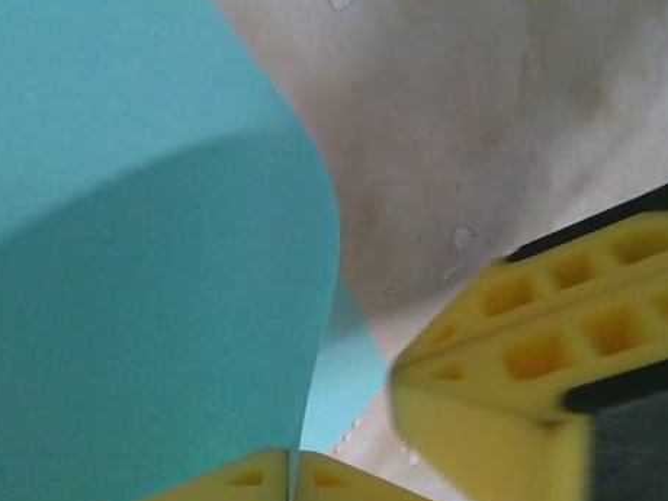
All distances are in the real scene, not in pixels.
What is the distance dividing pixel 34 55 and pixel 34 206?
2.3cm

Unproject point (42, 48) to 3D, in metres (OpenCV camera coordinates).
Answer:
(-0.046, -0.032, 0.087)

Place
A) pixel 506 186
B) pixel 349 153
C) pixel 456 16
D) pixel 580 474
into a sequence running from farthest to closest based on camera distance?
1. pixel 506 186
2. pixel 456 16
3. pixel 349 153
4. pixel 580 474

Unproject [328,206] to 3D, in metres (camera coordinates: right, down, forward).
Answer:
(-0.001, -0.010, 0.130)

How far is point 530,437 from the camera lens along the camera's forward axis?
0.08m

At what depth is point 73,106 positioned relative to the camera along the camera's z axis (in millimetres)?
91

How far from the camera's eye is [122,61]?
9.6 centimetres

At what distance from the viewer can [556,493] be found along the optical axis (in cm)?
8.5

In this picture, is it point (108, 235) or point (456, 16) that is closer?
point (108, 235)

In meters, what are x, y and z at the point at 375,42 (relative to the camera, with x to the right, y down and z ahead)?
(0.009, -0.048, 0.136)

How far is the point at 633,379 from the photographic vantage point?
0.08 m

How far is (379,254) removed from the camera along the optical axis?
142 millimetres

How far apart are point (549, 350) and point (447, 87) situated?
83mm

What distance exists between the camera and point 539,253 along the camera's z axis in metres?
0.12

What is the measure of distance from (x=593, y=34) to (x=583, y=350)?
0.508 feet

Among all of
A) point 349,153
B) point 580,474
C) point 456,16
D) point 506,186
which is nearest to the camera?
point 580,474

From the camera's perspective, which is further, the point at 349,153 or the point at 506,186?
the point at 506,186

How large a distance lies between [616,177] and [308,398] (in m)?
0.16

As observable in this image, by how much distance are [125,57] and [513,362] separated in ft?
0.28

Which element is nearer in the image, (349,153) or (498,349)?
(498,349)

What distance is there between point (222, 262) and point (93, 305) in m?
0.03

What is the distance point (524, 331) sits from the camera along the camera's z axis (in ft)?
0.33

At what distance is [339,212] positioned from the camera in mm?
132
